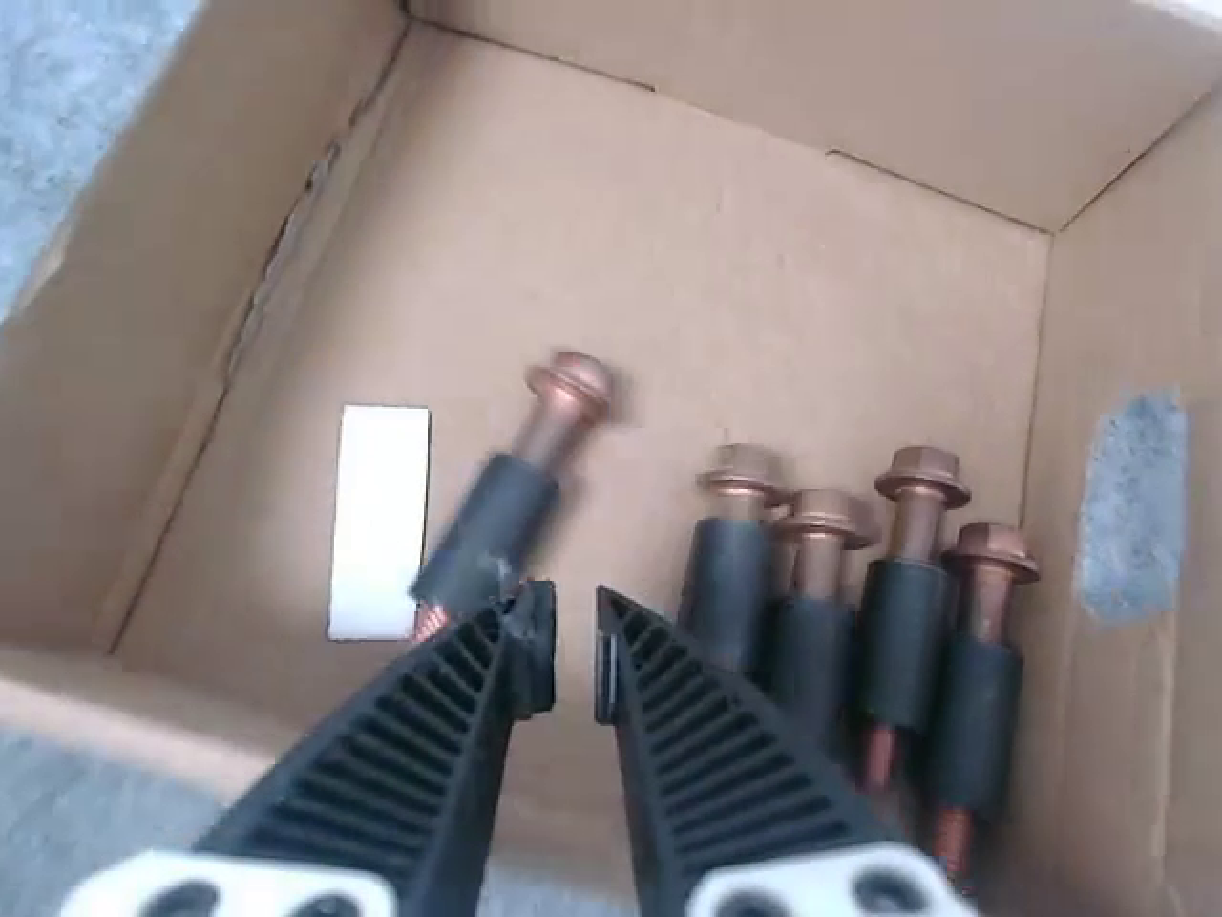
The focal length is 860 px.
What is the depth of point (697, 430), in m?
0.20
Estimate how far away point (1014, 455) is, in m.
0.22
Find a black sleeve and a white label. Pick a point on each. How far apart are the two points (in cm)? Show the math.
Black sleeve: at (501, 511), depth ≈ 17.8 cm
White label: at (377, 514), depth ≈ 18.4 cm
Offset across the image ≈ 2.7 cm
Depth offset = 18.4 - 17.8 = 0.6 cm
Total distance = √(offset across the image² + depth offset²) = √(2.7² + 0.6²) = 2.8 cm
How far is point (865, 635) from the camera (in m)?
0.18
